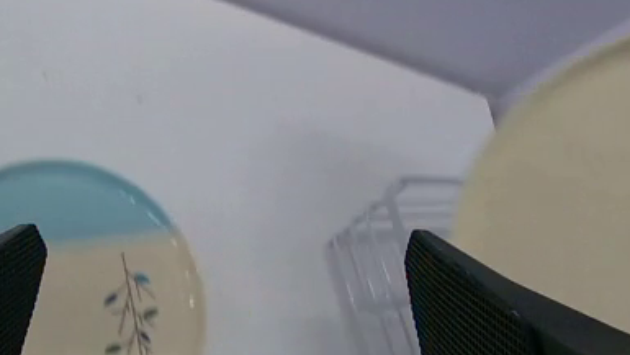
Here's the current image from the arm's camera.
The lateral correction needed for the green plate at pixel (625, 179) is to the right.
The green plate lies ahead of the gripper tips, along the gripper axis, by 8.6 cm.
